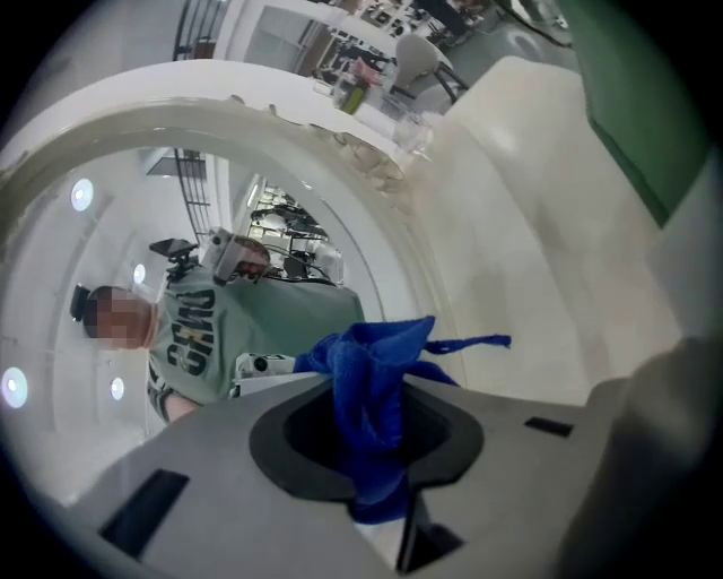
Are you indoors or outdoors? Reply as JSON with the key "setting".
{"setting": "indoors"}
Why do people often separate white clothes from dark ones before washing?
To stop dye staining the whites.
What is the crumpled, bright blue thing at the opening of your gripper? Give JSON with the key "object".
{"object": "cloth"}
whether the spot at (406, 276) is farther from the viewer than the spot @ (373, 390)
Yes
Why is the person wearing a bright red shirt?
The shirt is grey-green, not red.
